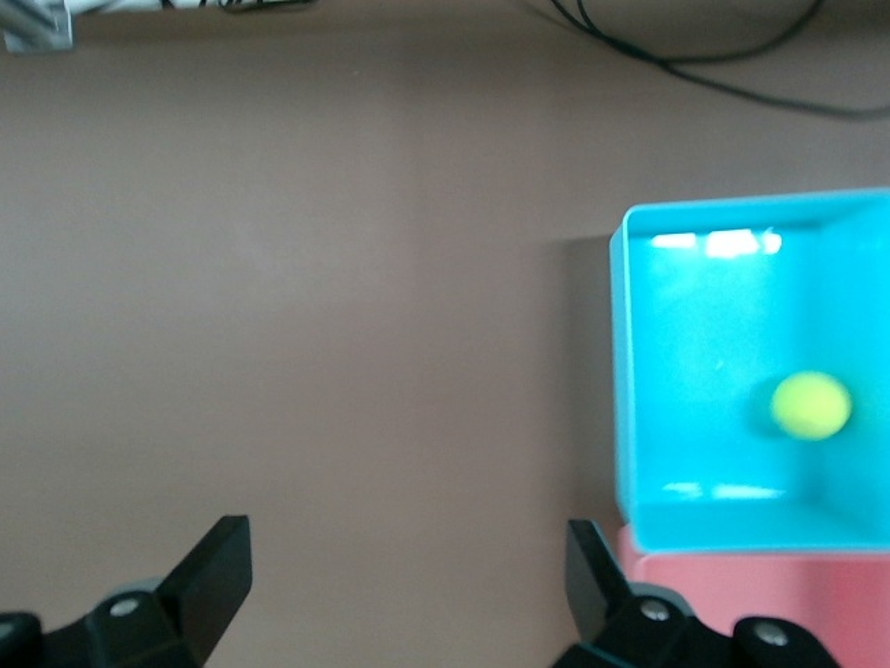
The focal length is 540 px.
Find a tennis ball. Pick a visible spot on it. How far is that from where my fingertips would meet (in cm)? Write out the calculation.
Where the fingertips would meet: at (413, 532), depth ≈ 16.4 cm
Tennis ball: at (811, 407), depth ≈ 52.0 cm
Ahead = object depth − fingertip depth = 52.0 − 16.4 = 35.6 cm
Right of the fingertips ≈ 36.4 cm
Down from the fingertips ≈ 0.9 cm
Straight-line distance = √(ahead² + right² + down²) = √(35.6² + 36.4² + 0.9²) = 50.9 cm
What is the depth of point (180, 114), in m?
0.602
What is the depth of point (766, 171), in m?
0.557
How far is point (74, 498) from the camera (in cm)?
63.0
